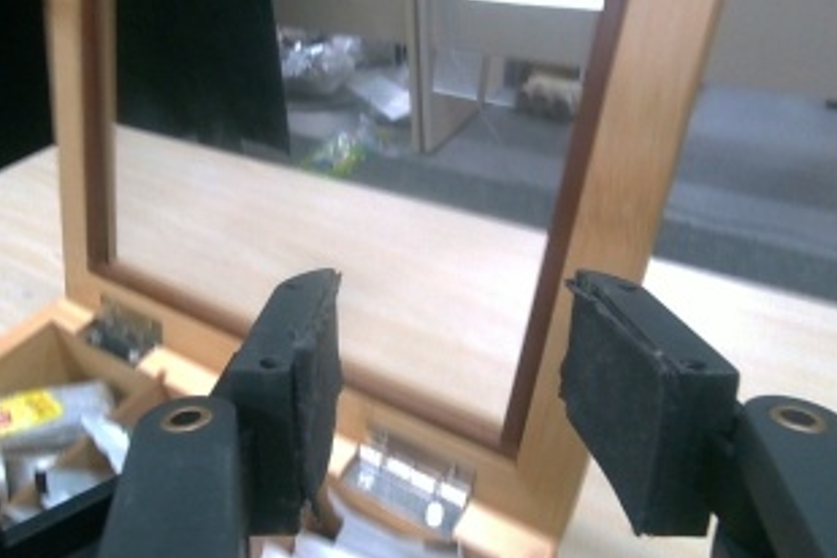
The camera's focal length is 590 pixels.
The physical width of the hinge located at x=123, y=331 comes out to 0.7 in.
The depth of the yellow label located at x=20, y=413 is 8.5 in.
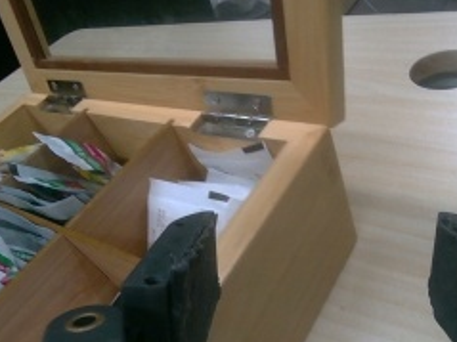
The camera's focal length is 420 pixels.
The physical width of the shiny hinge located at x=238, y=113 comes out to 0.8 in.
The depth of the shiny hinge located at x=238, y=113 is 7.3 in.
